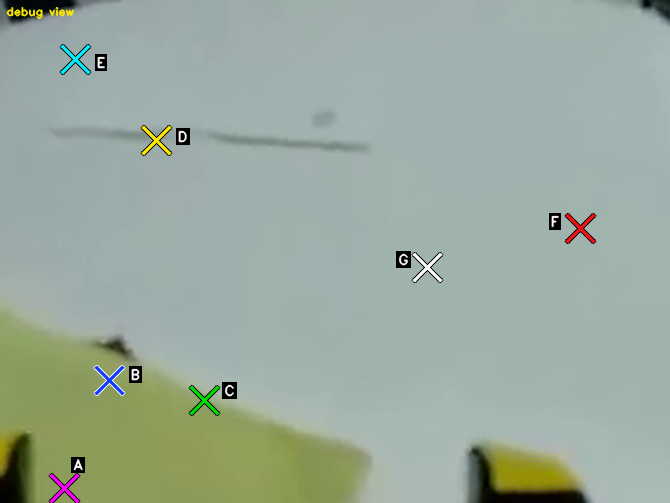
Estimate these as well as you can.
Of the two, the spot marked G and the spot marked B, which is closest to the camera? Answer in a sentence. The spot marked B is the nearer one.
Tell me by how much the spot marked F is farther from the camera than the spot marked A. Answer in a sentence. The spot marked F sits 10.6 cm further back.
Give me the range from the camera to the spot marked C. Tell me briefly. Maybe 18.1 cm.
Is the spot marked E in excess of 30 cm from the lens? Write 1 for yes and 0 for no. 1
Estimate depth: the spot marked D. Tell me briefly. 35.8 cm, roughly.
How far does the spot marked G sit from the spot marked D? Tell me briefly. Looks like 24.5 cm.
